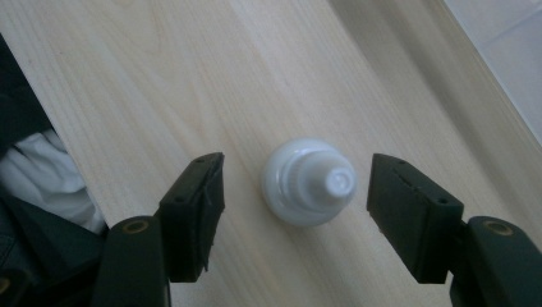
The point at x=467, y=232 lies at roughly 2.6 inches from the camera.
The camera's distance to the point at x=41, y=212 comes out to 7.6 inches.
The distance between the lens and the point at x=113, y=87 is 5.5 inches.
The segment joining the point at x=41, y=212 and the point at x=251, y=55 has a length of 7.2 inches.
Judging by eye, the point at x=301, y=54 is 5.8 inches from the camera.
